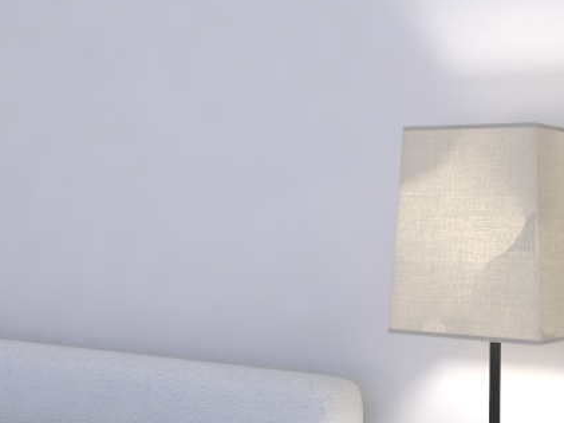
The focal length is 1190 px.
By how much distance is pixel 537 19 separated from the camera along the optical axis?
1.76 m

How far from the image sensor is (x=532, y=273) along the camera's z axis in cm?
147

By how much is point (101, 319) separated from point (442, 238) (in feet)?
2.95

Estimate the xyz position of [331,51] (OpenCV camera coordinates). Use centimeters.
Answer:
(8, -27, 196)

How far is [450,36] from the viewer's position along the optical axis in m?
1.84

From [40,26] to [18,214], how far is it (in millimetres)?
382

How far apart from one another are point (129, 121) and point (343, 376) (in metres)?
0.64

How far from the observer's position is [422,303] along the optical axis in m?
1.55

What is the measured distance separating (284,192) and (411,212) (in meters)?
0.47

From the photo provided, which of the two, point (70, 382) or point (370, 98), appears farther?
point (70, 382)

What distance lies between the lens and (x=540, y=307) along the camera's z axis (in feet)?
4.82

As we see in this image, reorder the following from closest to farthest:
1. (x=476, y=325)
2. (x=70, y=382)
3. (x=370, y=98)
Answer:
(x=476, y=325)
(x=370, y=98)
(x=70, y=382)

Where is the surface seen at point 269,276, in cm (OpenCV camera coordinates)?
(-2, 11, 202)

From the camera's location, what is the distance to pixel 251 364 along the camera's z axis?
204cm

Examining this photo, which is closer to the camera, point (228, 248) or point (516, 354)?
point (516, 354)

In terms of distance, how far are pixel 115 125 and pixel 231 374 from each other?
592mm

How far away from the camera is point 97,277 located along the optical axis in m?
2.24

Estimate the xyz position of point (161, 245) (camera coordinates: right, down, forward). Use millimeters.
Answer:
(-220, 62, 2158)

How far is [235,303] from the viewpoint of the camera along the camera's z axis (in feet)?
6.77

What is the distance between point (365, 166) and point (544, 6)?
0.38m

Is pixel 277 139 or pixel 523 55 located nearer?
pixel 523 55

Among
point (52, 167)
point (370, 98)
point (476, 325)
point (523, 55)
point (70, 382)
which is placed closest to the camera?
point (476, 325)

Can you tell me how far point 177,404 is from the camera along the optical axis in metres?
1.91
